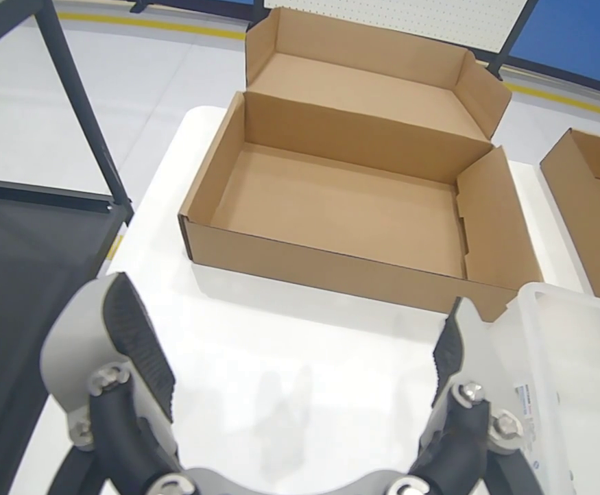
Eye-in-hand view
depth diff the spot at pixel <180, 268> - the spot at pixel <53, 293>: -7.9 cm.
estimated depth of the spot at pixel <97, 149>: 47.8 cm.
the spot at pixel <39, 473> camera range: 19.8 cm.
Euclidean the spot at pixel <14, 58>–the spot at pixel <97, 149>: 169.0 cm.
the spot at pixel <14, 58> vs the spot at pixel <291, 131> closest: The spot at pixel <291, 131>.
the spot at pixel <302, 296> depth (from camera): 31.7 cm.
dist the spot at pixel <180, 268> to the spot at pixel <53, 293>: 22.0 cm.
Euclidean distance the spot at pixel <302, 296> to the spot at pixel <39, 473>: 25.1 cm.
